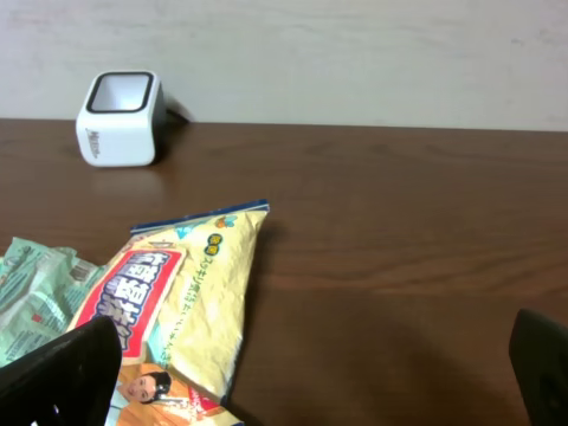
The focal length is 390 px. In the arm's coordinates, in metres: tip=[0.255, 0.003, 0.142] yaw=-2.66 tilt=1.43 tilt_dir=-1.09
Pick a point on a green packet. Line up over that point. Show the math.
Green packet: at (8, 297)
Spot straight below the gripper: below the image
Gap right in the image ~ -0.196 m
Gap up in the image ~ 0.117 m
Image right, in the arm's axes = (cos(yaw), sin(yaw)) = (cos(-2.66), sin(-2.66)) = (-0.886, -0.463)
Image up, in the arm's axes = (-sin(yaw), cos(yaw)) = (0.463, -0.886)
Move = gap right * image right + gap up * image up = -0.196 * (-0.886, -0.463) + 0.117 * (0.463, -0.886) = (0.228, -0.013) m
Goal = tip + move = (0.255, 0.003) + (0.228, -0.013) = (0.483, -0.010) m
Length of the move = sqrt(0.228**2 + (-0.013)**2) = 0.228 m
Lined up before the move (within 0.02 m)? 0.228 >= 0.02, so no
